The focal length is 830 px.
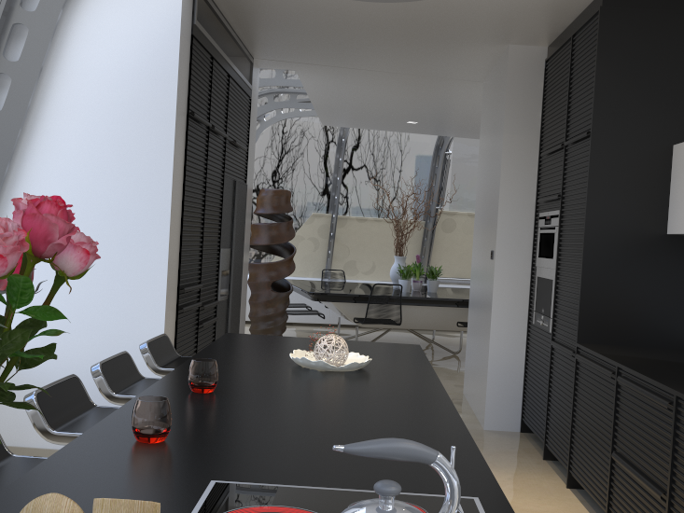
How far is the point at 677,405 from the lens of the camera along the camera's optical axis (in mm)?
3287

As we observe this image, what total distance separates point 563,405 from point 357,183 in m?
8.16

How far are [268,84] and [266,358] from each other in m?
6.21

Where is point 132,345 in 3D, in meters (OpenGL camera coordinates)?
(-1.21, -0.51, -4.78)

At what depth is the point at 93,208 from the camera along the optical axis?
15.7ft

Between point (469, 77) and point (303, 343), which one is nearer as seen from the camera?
point (303, 343)

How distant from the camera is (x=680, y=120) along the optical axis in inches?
188

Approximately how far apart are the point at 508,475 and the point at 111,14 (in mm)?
3593

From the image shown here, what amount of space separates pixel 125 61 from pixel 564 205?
2847mm

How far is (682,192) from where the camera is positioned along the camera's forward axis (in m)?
4.58

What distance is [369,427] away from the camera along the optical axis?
91.4 inches

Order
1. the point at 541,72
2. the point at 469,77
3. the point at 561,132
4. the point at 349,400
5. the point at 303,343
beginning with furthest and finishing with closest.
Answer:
1. the point at 469,77
2. the point at 541,72
3. the point at 561,132
4. the point at 303,343
5. the point at 349,400

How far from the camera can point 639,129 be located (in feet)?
15.6

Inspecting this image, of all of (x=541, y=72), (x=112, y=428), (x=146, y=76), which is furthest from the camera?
(x=541, y=72)

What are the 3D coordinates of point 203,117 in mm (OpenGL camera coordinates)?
(-904, 913, -5432)

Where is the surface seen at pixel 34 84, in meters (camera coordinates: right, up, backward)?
(-1.74, 0.97, -4.69)

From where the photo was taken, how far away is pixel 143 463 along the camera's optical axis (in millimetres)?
1844

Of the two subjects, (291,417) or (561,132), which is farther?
(561,132)

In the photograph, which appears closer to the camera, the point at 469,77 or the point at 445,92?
the point at 469,77

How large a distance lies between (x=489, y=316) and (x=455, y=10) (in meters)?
2.29

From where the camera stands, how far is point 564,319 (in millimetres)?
5180

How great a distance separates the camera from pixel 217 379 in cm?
270

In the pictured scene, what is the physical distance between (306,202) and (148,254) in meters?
8.11
